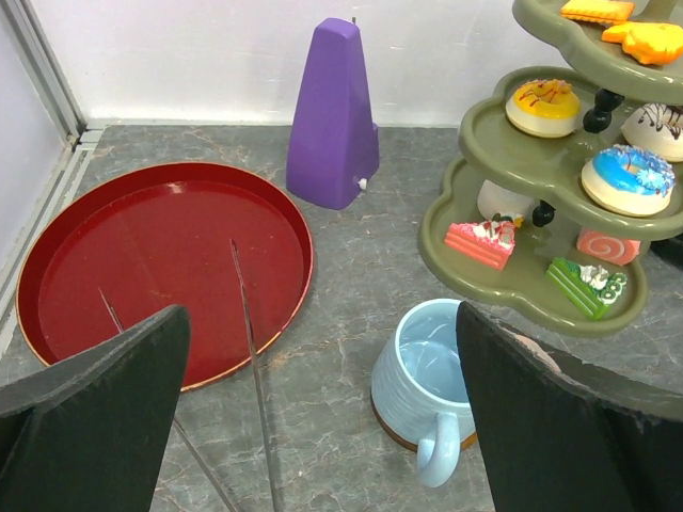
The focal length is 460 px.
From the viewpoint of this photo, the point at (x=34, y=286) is 18.4 inches away.
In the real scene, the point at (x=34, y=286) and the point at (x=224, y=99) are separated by 14.1 inches, point to point.
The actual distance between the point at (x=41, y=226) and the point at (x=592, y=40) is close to 24.8 inches.
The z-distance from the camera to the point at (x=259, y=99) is 26.1 inches.
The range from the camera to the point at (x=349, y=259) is 20.5 inches.
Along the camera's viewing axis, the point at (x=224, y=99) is 26.1 inches out.
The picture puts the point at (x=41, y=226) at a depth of 22.7 inches.
